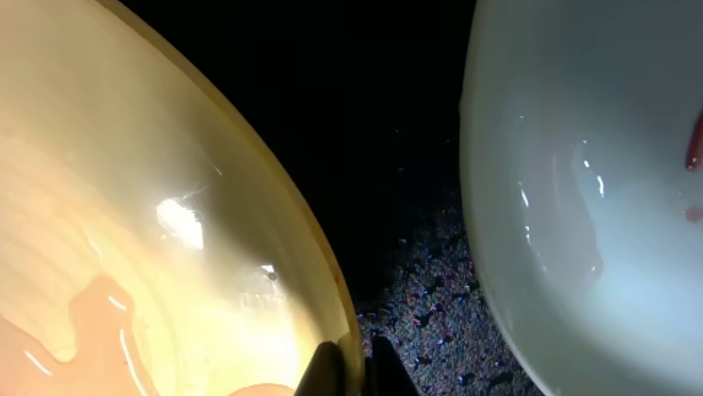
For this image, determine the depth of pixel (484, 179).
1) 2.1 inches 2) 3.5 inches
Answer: 2
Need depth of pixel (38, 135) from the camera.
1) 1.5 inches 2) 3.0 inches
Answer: 2
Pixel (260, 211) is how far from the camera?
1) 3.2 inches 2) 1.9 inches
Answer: 1
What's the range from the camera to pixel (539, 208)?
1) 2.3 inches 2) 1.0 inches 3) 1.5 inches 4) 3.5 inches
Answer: 4
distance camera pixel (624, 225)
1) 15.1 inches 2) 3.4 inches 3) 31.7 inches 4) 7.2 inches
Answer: 2
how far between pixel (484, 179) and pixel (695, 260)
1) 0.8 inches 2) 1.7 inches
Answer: 2
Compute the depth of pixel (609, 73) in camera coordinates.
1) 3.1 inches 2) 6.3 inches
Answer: 1
